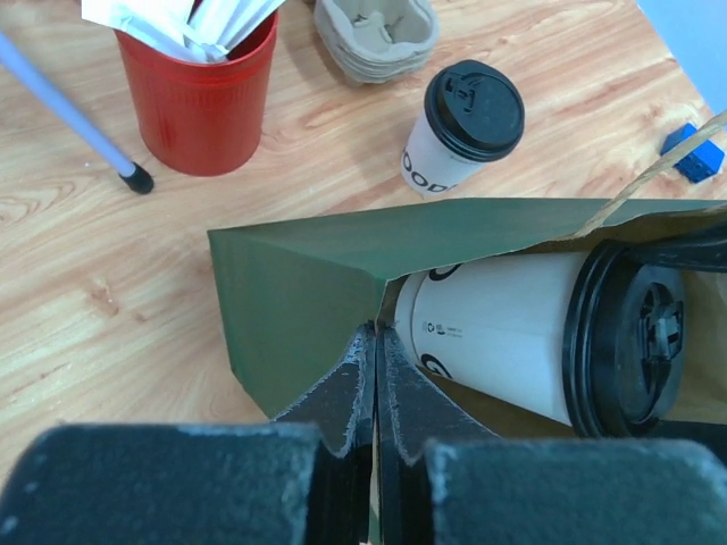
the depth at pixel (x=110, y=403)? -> Around 0.375 m.
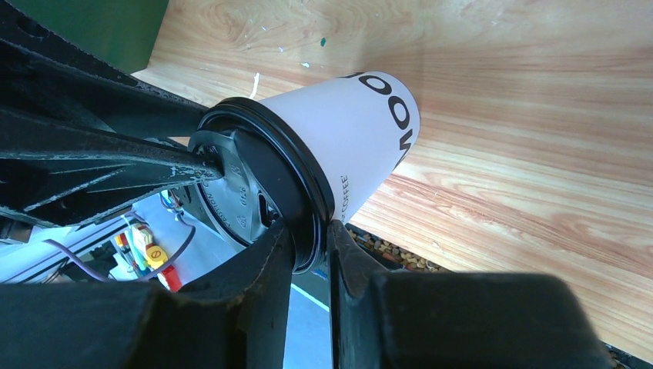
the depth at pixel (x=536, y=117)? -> Around 0.161 m.
